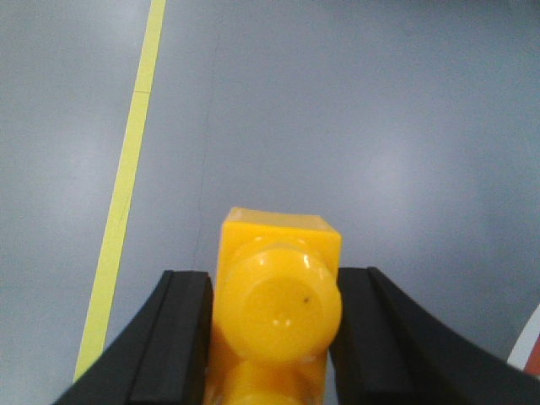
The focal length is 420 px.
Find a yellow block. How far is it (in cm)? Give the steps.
Location: (276, 320)
Edge pixels: (214, 305), (340, 318)
Size in pixels = √((340 − 214)² + (318 − 305)²) = 127 px
Actual size ≈ 2.9 cm
Depth = focal length × actual size / size in pixels = 420 × 2.9 / 127 = 9.6 cm
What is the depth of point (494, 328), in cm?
117.6
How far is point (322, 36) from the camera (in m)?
1.663
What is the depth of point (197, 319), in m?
0.095
